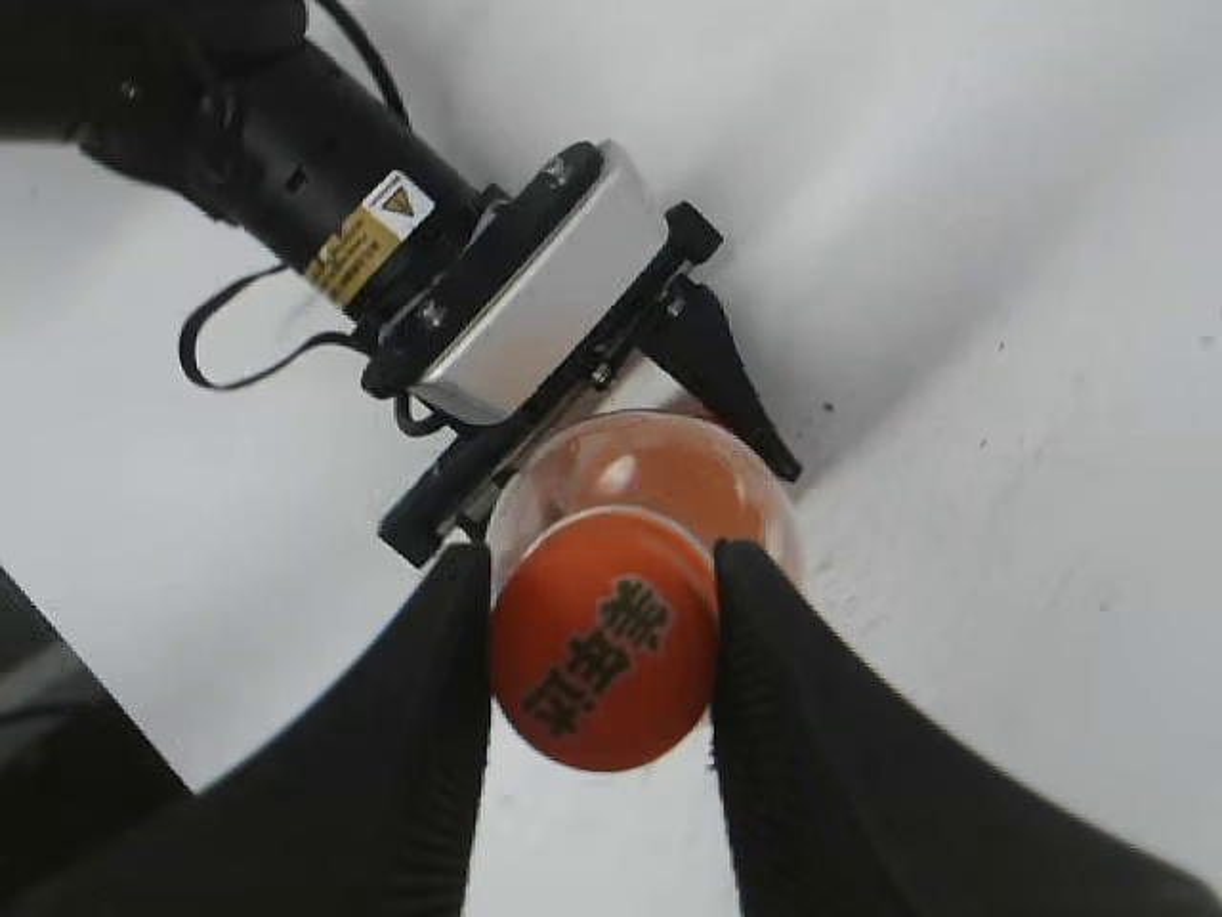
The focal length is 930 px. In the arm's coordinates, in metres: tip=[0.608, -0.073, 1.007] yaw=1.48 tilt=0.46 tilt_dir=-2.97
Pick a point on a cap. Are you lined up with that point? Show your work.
Cap: at (606, 640)
Where the gripper would land: (606, 619)
Error right in the picture ≈ 0.000 m
Error up in the picture ≈ -0.001 m
Picture right, in the arm's axes = (cos(yaw), sin(yaw)) = (cos(1.48), sin(1.48)) = (0.091, 0.996)
Picture up, in the arm's axes = (-sin(yaw), cos(yaw)) = (-0.996, 0.091)
Move = error right × picture right + error up × picture up = 0.000 × (0.091, 0.996) + (-0.001) × (-0.996, 0.091) = (0.001, 0.000) m
Goal = tip + move = (0.608, -0.073) + (0.001, 0.000) = (0.609, -0.073) m
Distance to move = √(0.001² + 0.000²) = 0.001 m
Lined up (within 0.02 m)? 0.001 < 0.02, so yes
